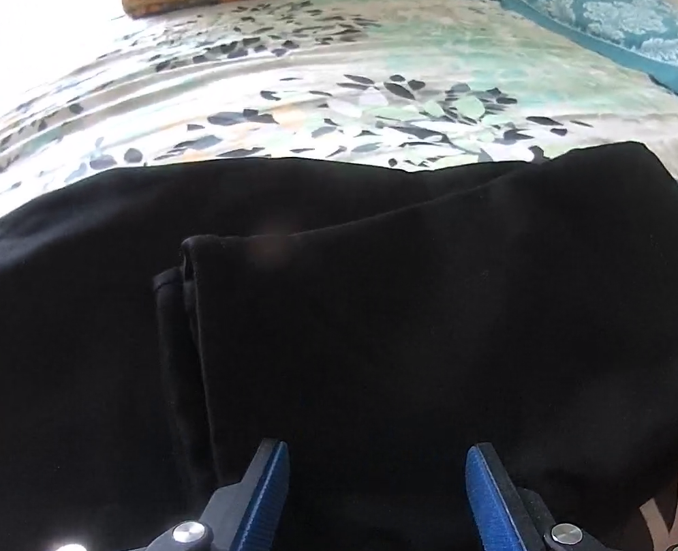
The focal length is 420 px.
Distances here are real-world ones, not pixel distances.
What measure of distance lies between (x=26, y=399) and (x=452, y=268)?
173mm

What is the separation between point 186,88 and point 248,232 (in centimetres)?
29.5

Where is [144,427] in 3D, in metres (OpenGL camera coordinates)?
(-0.066, -0.047, -0.122)

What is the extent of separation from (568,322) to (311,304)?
9.6 centimetres

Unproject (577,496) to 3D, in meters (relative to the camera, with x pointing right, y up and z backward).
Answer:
(0.076, -0.068, -0.105)

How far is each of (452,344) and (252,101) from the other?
11.70 inches

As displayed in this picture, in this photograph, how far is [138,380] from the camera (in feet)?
0.44

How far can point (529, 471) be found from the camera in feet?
0.36

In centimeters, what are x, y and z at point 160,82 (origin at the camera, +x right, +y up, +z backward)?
(-20.2, 22.4, -41.2)

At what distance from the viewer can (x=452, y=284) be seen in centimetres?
15.1

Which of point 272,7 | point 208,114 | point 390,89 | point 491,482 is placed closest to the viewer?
point 491,482

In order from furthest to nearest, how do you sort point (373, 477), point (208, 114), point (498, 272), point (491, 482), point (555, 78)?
1. point (555, 78)
2. point (208, 114)
3. point (498, 272)
4. point (373, 477)
5. point (491, 482)

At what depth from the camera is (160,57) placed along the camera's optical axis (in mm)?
501

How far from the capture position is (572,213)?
0.567 ft

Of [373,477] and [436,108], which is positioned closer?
[373,477]

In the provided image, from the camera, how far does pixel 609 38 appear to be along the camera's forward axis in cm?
61.5

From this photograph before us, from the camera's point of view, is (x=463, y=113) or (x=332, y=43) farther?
(x=332, y=43)

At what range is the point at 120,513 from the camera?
4.01 inches

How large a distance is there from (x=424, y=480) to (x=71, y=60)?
35.28 inches

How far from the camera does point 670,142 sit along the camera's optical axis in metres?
0.33

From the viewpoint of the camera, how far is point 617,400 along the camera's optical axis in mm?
123

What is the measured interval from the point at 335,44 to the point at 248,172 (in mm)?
403

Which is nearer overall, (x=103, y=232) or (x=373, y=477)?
(x=373, y=477)
